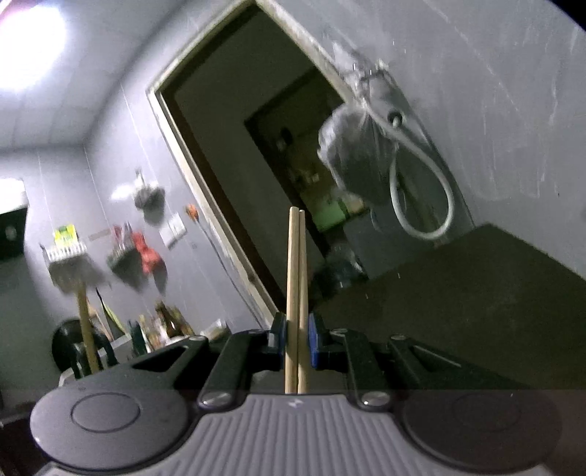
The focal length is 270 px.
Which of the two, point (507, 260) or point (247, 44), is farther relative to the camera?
point (247, 44)

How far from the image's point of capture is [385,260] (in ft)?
3.950

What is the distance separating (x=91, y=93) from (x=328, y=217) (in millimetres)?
1938

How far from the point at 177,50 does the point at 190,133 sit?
0.463 m

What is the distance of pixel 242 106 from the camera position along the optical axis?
6.945ft

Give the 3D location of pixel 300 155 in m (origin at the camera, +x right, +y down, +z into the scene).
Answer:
(0.030, -0.826, 2.133)

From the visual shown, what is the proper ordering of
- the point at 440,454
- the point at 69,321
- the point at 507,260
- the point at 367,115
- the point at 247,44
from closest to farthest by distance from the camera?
1. the point at 440,454
2. the point at 507,260
3. the point at 367,115
4. the point at 69,321
5. the point at 247,44

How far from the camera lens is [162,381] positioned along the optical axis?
0.062 meters

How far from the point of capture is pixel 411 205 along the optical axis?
2.629 ft

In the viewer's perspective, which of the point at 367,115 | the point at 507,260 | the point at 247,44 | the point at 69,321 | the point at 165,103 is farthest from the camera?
the point at 247,44

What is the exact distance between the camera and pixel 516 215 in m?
0.309

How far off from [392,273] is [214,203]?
2.687 ft

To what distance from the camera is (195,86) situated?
1987 millimetres

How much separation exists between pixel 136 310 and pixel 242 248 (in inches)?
31.47

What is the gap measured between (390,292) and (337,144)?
38.6 centimetres

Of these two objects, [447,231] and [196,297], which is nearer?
[447,231]

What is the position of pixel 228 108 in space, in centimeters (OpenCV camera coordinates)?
(-61.9, -133.9, 215.7)

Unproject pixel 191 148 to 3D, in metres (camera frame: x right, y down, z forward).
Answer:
(-0.494, -0.503, 1.139)

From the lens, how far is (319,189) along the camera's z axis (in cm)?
215.2

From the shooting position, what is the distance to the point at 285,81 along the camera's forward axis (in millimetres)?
1938

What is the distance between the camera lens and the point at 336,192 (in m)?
2.114

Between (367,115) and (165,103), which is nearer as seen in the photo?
(367,115)

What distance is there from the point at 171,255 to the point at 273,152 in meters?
1.372
